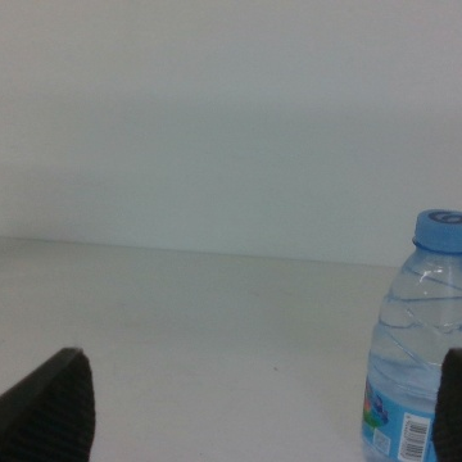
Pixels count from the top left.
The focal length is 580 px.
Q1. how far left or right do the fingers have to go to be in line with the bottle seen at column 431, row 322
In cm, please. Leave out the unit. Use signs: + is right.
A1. 9.6

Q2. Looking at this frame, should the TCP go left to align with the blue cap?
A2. no

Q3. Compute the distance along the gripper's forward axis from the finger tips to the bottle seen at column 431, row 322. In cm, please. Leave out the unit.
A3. 17.4

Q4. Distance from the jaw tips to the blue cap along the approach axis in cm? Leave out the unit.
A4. 18.4

